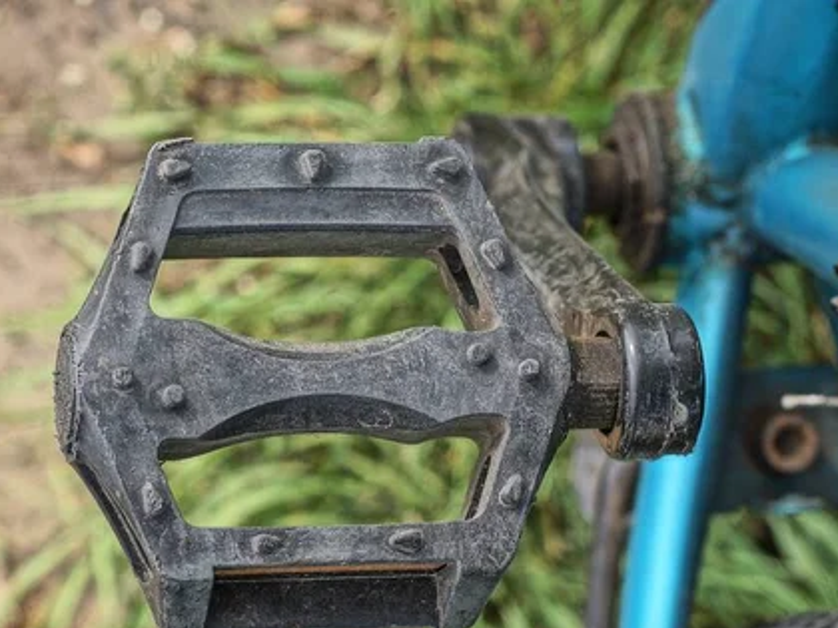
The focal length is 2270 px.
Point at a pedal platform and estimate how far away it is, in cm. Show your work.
Location: (314, 387)
Edges: (74, 467), (541, 304)
Span in the image = sqrt((541 - 74)^2 + (467 - 304)^2) = 495 px
True span: about 10.4 cm
Depth = focal length * true span / span in the image = 2270 * 10.4 / 495 = 47.7 cm
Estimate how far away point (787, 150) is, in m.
0.66
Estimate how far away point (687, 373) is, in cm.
48.9
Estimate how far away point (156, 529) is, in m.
0.47
